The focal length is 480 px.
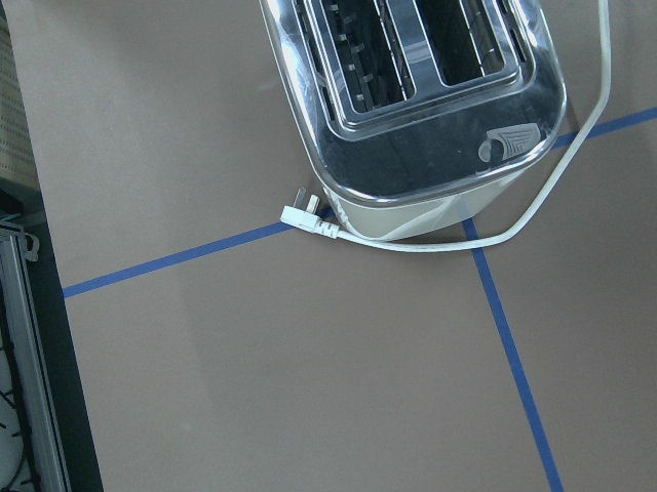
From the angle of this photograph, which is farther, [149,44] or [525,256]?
[149,44]

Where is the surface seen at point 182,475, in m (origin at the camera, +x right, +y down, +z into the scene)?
(-0.134, 0.208, 0.435)

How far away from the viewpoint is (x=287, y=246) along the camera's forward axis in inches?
17.77

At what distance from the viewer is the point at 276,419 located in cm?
43.3

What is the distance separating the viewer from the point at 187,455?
1.433ft

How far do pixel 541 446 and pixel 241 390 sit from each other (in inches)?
10.53

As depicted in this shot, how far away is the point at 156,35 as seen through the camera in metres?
0.490

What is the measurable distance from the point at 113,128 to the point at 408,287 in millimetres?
334

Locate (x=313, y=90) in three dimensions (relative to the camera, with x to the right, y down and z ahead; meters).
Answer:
(-0.009, -0.092, 0.277)

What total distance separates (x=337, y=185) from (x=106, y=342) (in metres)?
0.313

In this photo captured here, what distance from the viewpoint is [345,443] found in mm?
425

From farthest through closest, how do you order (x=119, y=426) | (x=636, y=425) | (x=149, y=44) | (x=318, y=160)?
(x=149, y=44) → (x=119, y=426) → (x=636, y=425) → (x=318, y=160)

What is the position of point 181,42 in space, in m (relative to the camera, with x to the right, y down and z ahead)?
(-0.150, -0.210, 0.487)

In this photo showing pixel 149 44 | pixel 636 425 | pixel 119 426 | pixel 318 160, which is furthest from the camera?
pixel 149 44

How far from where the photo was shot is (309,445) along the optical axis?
1.403ft

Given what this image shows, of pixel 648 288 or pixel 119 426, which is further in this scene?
pixel 119 426

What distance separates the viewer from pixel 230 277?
45.3cm

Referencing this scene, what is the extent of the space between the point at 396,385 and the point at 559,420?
0.465 feet

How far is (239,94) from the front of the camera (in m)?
0.473

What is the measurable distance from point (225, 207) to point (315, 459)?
0.813 ft

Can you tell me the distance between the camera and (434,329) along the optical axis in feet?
1.407

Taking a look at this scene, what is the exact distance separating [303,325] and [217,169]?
174 mm

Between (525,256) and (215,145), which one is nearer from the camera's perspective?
(525,256)
